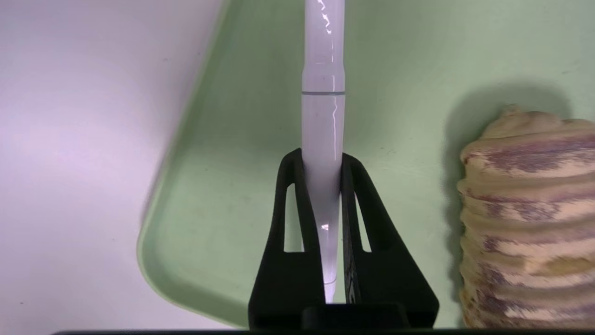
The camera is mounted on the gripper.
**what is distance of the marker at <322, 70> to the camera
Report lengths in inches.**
5.0 inches

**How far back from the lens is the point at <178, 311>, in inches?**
7.3 inches

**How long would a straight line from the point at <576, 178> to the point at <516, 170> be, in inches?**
0.8 inches

